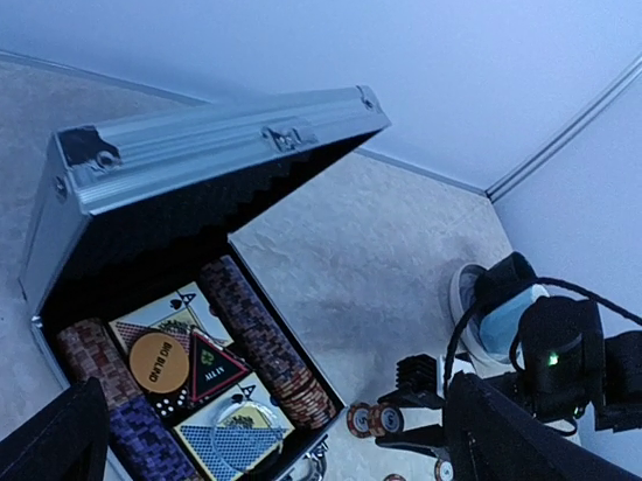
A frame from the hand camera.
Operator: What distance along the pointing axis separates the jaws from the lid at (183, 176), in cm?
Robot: About 7.2 cm, forward only.
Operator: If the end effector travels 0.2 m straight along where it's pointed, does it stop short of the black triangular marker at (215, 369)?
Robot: No
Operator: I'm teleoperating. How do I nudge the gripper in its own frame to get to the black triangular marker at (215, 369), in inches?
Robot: The gripper should go 1.8 in to the left, 7.0 in down and 6.5 in forward.
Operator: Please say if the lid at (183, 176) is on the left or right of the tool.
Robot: Hmm, left.
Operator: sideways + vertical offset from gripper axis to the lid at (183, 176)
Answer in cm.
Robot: In gripper coordinates, pointing the fingers straight at the lid at (183, 176) calls for a shift of 3.2 cm to the left and 3.1 cm up.
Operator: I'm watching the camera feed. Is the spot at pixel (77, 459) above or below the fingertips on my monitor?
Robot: The spot at pixel (77, 459) appears below the fingertips in the picture.
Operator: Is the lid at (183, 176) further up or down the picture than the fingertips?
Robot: In the picture, the lid at (183, 176) appears further up.
